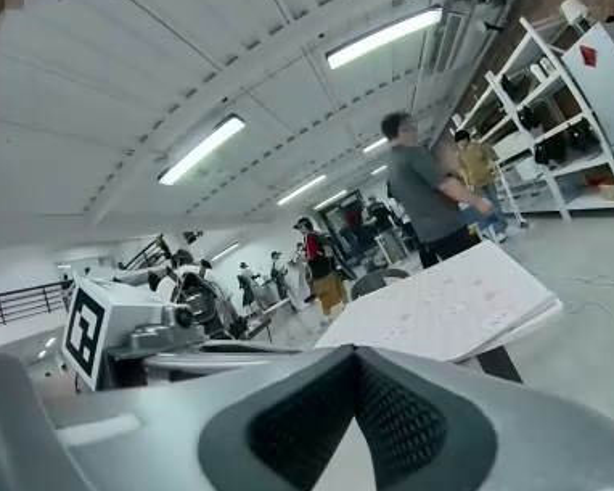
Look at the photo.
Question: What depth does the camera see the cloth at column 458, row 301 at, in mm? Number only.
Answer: 563

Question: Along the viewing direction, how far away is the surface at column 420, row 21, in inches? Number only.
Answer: 59.7

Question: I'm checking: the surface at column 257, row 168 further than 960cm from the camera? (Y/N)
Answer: N

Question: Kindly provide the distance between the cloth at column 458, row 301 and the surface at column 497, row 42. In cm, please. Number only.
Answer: 372.4

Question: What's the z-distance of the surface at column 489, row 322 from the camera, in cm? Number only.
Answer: 39.4

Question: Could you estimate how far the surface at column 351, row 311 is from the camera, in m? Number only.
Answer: 1.065

